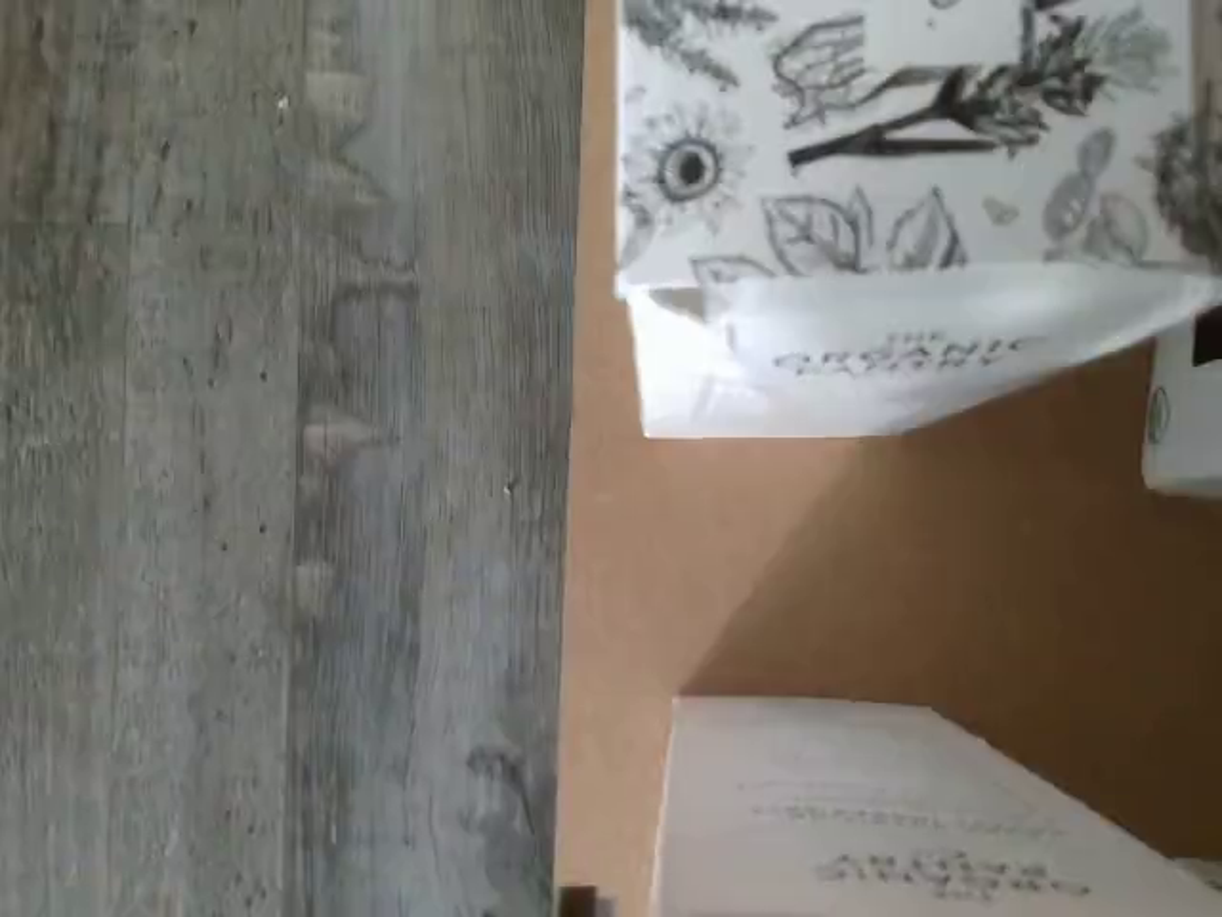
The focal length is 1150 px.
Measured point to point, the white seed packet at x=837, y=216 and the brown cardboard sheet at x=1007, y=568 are 20 centimetres apart.
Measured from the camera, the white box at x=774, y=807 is 17 centimetres away.
